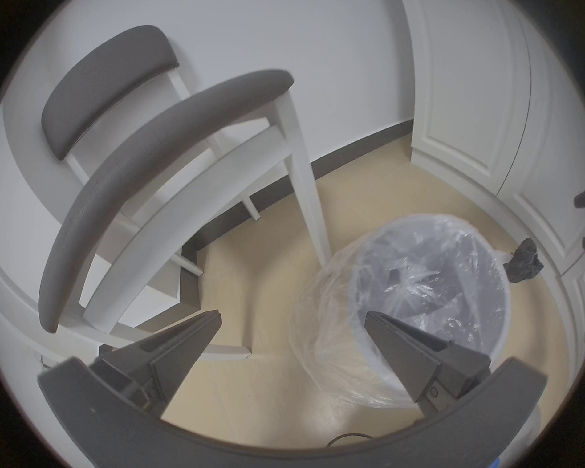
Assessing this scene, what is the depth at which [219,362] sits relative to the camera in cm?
35.7

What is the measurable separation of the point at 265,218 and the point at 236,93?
57.0 cm

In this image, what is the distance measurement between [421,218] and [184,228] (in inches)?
11.51

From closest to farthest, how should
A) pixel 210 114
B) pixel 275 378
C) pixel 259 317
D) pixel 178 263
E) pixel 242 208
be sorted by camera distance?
pixel 210 114, pixel 275 378, pixel 259 317, pixel 178 263, pixel 242 208

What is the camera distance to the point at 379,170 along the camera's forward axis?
63.6 centimetres

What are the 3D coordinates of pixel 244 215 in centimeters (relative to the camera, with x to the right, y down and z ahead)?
(-20.5, -8.0, 66.6)

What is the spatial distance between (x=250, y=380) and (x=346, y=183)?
766 mm

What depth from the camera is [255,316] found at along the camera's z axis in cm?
42.1

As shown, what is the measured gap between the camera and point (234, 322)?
424 mm

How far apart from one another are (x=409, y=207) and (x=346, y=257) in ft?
1.480

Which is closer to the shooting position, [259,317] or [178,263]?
[259,317]

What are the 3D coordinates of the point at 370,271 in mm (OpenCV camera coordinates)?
(103, 49, 195)

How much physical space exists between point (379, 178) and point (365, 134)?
10.25 inches

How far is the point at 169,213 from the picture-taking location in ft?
0.372

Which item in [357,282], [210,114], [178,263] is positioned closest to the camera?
[210,114]

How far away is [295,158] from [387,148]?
82.5cm

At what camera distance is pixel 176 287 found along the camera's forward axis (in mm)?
438

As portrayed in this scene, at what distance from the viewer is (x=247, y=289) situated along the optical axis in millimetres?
482

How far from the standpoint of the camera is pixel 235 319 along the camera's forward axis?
0.431 metres

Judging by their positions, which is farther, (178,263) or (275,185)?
(275,185)

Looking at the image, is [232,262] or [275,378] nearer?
[275,378]

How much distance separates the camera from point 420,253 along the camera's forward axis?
0.637ft

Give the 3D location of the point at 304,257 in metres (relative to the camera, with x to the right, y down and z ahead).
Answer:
(0.037, 0.072, 0.492)
